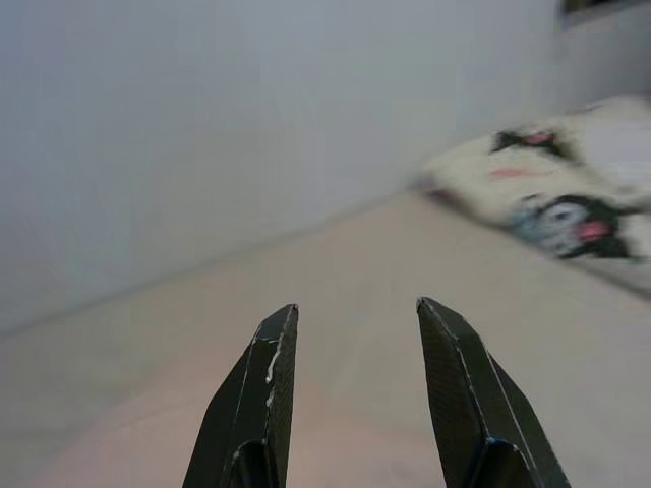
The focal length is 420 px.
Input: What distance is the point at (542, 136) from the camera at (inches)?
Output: 39.5 inches
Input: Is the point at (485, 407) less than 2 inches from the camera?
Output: no
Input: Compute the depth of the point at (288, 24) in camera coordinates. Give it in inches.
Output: 32.4 inches
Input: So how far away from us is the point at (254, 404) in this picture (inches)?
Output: 2.9 inches
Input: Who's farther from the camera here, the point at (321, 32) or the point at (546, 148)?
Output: the point at (546, 148)
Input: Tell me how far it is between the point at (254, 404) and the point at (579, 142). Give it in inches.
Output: 42.2 inches
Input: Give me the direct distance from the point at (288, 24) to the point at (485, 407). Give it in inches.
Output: 35.0 inches
